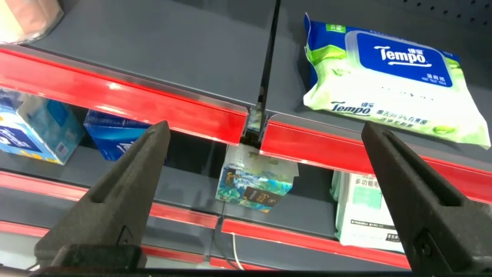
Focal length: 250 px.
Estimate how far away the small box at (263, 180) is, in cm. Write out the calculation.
True span: about 13.7 cm
Edge pixels: (222, 169), (290, 188)
Apparent span = sqrt((290 - 222)^2 + (188 - 169)^2) = 71 px
Distance = focal length * true span / apparent span = 250 * 13.7 / 71 = 48.2 cm
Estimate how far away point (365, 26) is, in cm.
38.8
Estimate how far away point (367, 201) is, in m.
0.603
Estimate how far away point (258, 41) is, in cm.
31.6
